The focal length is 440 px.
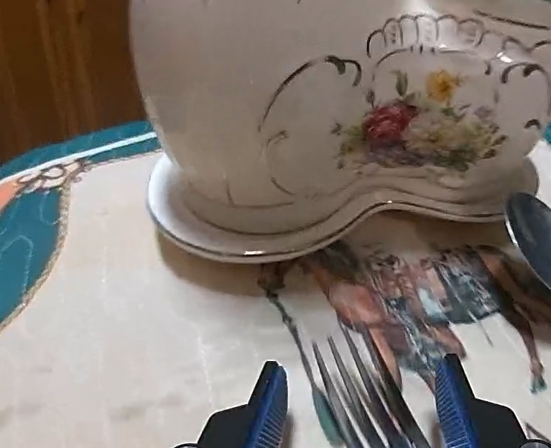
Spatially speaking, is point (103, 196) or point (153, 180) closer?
point (153, 180)

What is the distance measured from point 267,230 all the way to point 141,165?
0.102 metres

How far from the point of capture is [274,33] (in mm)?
110

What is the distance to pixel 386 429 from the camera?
126mm

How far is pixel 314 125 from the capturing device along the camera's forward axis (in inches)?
5.16

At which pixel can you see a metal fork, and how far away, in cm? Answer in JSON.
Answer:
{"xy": [387, 437], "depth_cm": 12.4}

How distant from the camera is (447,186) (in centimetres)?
17.1

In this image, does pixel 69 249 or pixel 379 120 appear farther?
pixel 69 249

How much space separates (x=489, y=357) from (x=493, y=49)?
0.110 m

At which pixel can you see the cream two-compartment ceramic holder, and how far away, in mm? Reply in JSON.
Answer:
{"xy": [292, 60], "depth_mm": 115}

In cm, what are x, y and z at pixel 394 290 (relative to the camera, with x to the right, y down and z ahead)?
(4.7, 2.6, 17.0)

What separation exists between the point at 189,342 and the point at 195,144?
69 millimetres

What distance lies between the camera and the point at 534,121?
0.145 metres

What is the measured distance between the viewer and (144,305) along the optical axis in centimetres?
16.8

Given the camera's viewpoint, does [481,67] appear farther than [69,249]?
No

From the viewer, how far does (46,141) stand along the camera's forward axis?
1041 mm

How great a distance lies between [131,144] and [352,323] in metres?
0.167

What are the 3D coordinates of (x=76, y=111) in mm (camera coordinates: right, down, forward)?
(-507, -284, 1010)

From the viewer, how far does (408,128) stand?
149 millimetres
